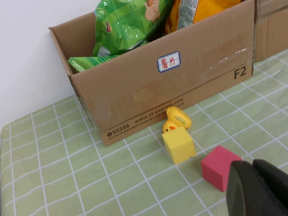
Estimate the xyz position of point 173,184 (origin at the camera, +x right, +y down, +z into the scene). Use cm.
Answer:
(4.5, 10.7, 39.6)

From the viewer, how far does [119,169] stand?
17.22 inches

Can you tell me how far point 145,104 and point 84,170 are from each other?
14.8 centimetres

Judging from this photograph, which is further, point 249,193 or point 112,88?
point 112,88

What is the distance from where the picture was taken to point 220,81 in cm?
50.0

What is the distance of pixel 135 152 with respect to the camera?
18.01 inches

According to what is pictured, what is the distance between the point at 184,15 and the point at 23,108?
398 mm

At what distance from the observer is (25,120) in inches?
23.50

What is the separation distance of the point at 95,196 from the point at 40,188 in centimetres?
9.9

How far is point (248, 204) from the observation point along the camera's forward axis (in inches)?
3.09

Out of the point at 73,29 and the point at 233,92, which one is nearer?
the point at 233,92

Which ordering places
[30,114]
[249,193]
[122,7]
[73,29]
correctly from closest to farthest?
[249,193]
[122,7]
[73,29]
[30,114]

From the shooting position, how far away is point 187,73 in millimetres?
450

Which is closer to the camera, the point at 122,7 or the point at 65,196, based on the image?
the point at 65,196

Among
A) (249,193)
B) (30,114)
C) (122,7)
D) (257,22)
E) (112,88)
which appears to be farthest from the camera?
(30,114)

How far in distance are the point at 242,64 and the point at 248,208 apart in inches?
18.16

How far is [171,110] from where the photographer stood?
0.451m

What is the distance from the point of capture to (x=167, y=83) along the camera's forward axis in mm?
444

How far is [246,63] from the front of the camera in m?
0.501

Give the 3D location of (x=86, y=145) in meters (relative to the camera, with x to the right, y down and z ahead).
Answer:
(-0.101, 0.062, 0.495)

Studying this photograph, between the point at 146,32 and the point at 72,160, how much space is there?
0.272m

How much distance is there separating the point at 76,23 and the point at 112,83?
0.218 m

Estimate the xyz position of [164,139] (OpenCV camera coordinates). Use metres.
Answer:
(0.034, 0.044, 0.416)
